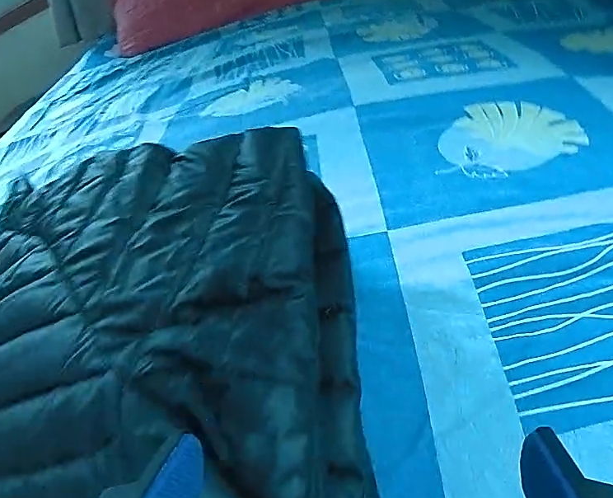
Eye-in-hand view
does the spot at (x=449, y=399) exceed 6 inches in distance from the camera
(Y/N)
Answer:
Y.
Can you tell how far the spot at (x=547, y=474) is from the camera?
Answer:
Roughly 3.3 inches.
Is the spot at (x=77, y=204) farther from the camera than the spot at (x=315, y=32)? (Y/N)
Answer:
N.
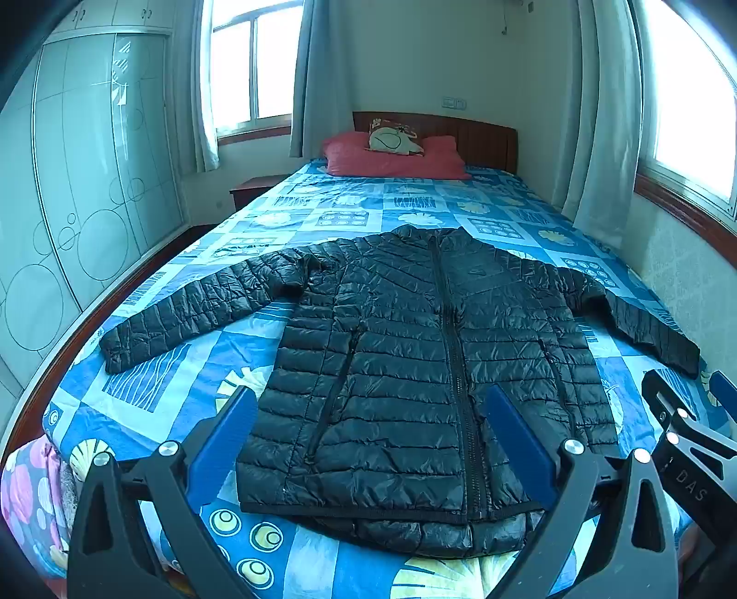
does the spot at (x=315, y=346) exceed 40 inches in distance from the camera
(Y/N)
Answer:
N.
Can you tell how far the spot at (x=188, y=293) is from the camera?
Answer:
Roughly 18.5 inches.
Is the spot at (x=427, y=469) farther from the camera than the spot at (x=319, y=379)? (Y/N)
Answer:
N.
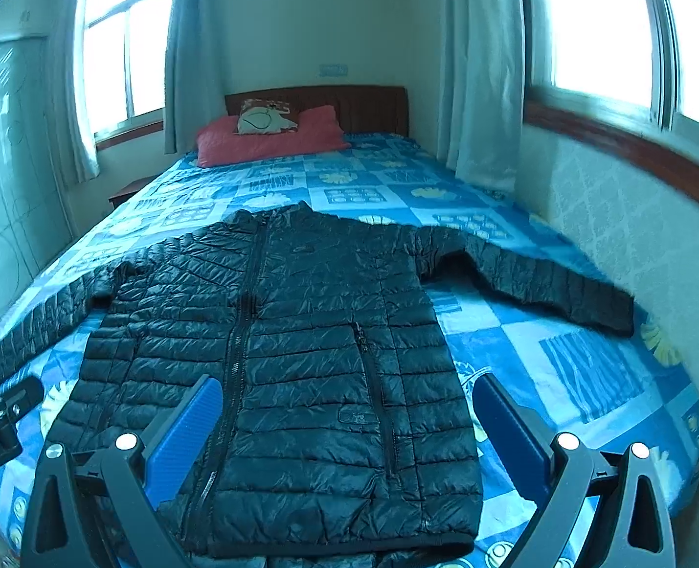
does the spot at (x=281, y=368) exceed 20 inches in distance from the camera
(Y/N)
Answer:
N.
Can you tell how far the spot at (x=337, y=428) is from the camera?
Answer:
Roughly 9.7 inches.
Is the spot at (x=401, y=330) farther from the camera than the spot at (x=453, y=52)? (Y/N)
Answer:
N.
